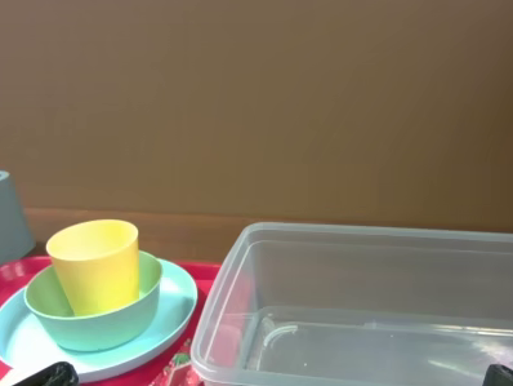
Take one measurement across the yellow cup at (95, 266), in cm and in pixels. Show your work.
Physical span ≈ 6.4 cm
Edges: (60, 278), (137, 253)
Span in the image = sqrt((137 - 60)^2 + (278 - 253)^2) = 81 px
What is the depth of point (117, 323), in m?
0.339
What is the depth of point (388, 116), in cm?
54.6
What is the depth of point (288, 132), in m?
0.570
